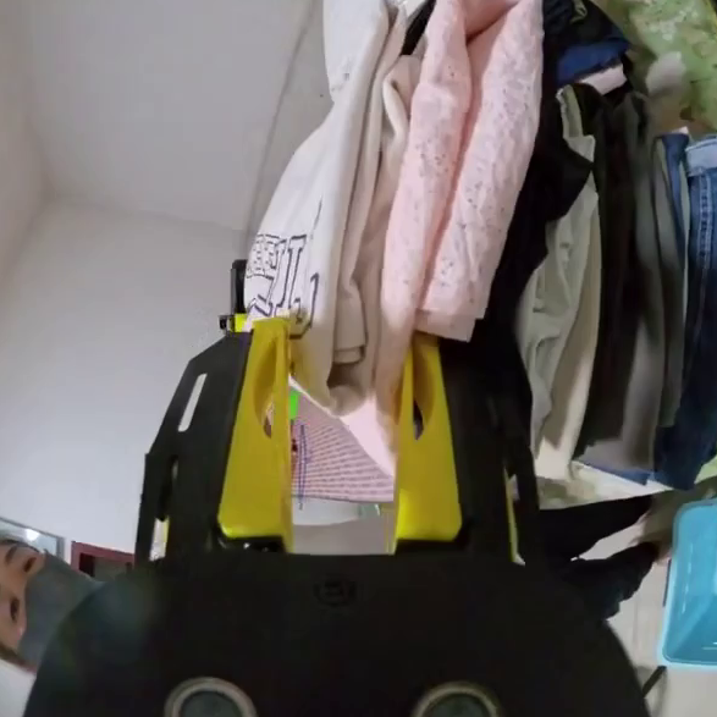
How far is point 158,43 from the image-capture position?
2.901ft

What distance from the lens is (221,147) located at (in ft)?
4.81

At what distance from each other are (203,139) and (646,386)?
1.94 metres

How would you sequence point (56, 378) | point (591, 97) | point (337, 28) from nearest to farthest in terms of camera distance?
point (591, 97)
point (337, 28)
point (56, 378)

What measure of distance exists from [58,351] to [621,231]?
2.34 m

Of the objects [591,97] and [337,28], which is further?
[337,28]

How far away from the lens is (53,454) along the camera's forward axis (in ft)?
4.60

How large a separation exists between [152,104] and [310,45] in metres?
0.84

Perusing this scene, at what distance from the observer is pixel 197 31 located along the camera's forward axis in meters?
0.87

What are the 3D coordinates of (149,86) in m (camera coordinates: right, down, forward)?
(-0.963, -1.220, 1.076)

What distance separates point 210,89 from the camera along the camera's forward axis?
1142 millimetres

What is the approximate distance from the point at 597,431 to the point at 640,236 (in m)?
0.10

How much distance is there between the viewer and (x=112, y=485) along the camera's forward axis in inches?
59.31

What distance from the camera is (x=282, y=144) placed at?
146.7 cm

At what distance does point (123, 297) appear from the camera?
69.95 inches

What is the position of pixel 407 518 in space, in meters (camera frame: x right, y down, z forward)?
(0.010, 0.032, 0.065)

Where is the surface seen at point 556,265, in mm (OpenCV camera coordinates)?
(87, -38, 132)

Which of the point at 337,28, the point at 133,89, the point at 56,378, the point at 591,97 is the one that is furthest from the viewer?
the point at 56,378

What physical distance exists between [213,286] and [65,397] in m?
1.13

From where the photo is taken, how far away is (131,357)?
171.9 cm

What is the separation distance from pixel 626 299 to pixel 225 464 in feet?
0.61

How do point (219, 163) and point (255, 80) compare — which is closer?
point (255, 80)

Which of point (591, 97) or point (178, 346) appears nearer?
point (591, 97)
